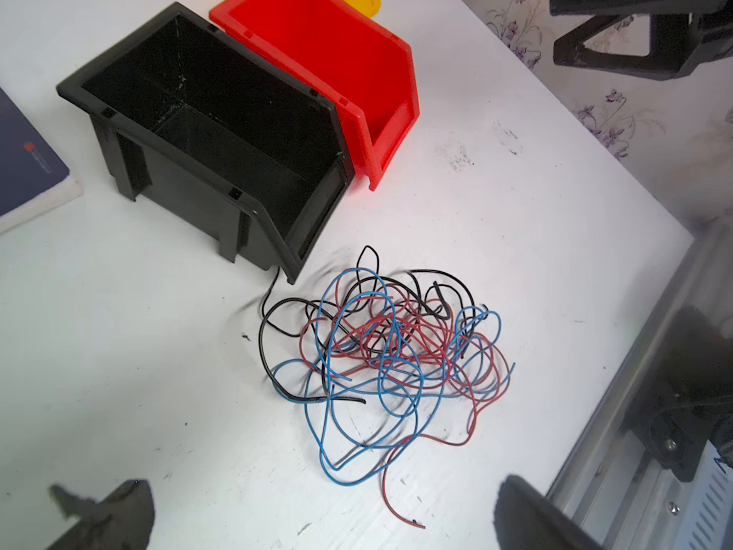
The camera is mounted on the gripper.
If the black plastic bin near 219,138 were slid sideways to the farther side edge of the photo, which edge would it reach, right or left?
right
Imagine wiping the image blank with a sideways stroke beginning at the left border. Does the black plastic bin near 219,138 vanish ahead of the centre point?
yes
